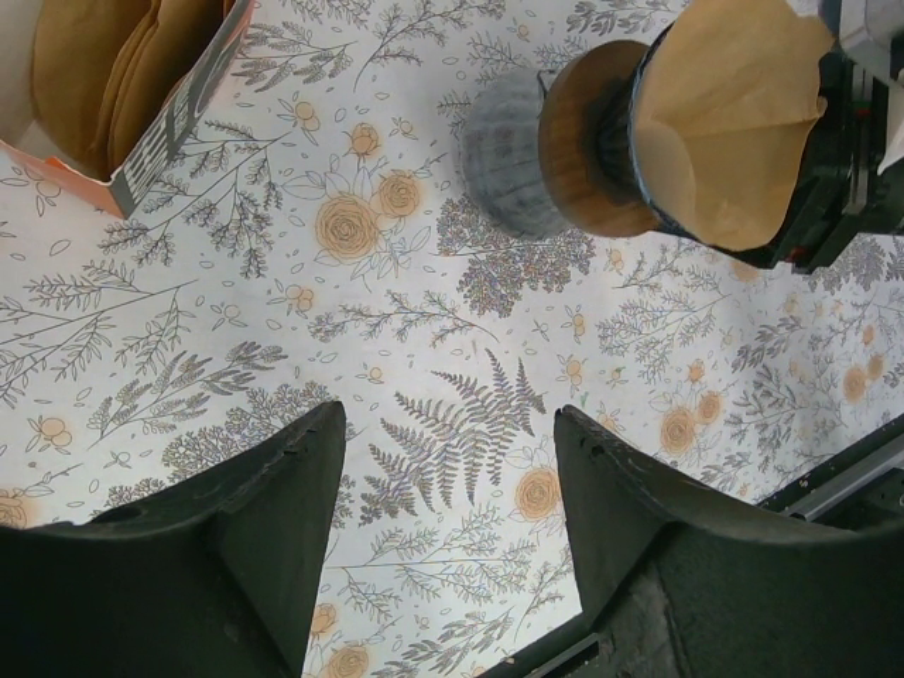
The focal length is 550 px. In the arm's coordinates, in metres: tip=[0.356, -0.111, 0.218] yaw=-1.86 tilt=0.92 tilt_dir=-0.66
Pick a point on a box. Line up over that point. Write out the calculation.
Box: at (23, 140)
Going straight down, the gripper lands at: (304, 365)
Error right in the image ≈ -0.137 m
Error up in the image ≈ 0.112 m
Image right, in the arm's axes = (cos(yaw), sin(yaw)) = (cos(-1.86), sin(-1.86)) = (-0.285, -0.958)
Image up, in the arm's axes = (-sin(yaw), cos(yaw)) = (0.958, -0.285)
Move = error right * image right + error up * image up = -0.137 * (-0.285, -0.958) + 0.112 * (0.958, -0.285) = (0.146, 0.099) m
Goal = tip + move = (0.356, -0.111) + (0.146, 0.099) = (0.502, -0.012) m
Distance to move = sqrt(0.146^2 + 0.099^2) = 0.176 m
Lined up before the move (within 0.02 m)? 0.176 >= 0.02, so no
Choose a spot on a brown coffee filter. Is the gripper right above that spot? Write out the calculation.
Brown coffee filter: at (729, 105)
Going straight down, the gripper lands at: (304, 365)
Error right in the image ≈ 0.133 m
Error up in the image ≈ 0.115 m
Image right, in the arm's axes = (cos(yaw), sin(yaw)) = (cos(-1.86), sin(-1.86)) = (-0.285, -0.958)
Image up, in the arm's axes = (-sin(yaw), cos(yaw)) = (0.958, -0.285)
Move = error right * image right + error up * image up = 0.133 * (-0.285, -0.958) + 0.115 * (0.958, -0.285) = (0.072, -0.160) m
Goal = tip + move = (0.356, -0.111) + (0.072, -0.160) = (0.428, -0.271) m
Distance to move = sqrt(0.072^2 + (-0.160)^2) = 0.175 m
Lined up (within 0.02 m)? 0.175 >= 0.02, so no
